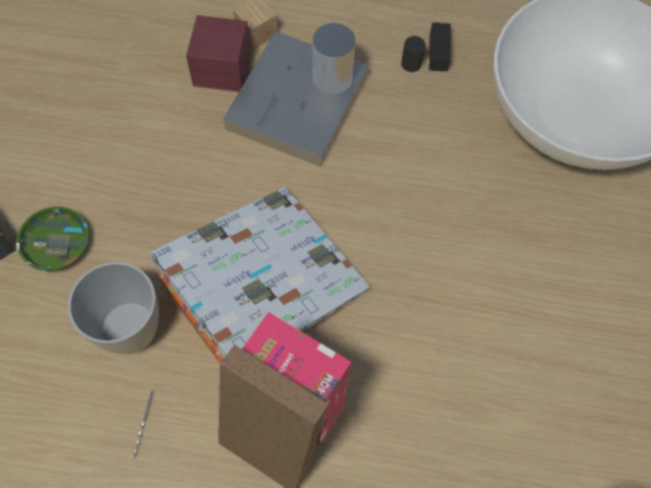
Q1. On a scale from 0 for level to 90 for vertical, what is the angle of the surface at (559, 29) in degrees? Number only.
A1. 55

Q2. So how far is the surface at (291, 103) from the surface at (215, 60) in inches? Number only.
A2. 3.3

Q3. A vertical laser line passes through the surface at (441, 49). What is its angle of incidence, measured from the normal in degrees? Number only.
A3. 0

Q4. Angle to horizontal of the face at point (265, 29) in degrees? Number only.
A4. 90

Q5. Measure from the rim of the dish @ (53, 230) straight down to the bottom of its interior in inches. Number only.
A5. 0.4

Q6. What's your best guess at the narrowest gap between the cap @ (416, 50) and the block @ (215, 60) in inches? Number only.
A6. 6.2

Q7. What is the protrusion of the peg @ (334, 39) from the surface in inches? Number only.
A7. 2.2

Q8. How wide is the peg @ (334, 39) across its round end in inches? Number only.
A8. 1.6

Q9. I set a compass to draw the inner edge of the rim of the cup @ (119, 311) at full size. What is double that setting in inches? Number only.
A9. 2.6

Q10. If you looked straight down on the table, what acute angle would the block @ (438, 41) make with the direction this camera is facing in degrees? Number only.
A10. 2

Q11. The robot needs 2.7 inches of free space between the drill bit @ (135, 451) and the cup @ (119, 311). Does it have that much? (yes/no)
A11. no

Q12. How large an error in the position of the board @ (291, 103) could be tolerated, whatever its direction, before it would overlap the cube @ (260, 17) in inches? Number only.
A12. 0.3

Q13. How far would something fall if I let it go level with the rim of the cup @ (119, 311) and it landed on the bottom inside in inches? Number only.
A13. 2.5

